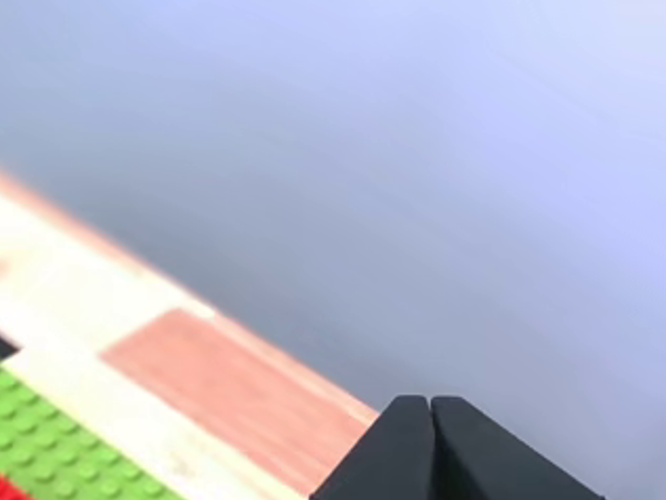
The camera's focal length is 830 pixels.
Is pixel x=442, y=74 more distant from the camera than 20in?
Yes
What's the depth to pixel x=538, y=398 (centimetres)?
110.4cm
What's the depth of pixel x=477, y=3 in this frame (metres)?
0.950m
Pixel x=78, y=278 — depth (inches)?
23.5in
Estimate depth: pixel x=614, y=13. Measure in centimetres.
87.6cm
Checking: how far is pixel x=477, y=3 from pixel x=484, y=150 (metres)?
0.173m
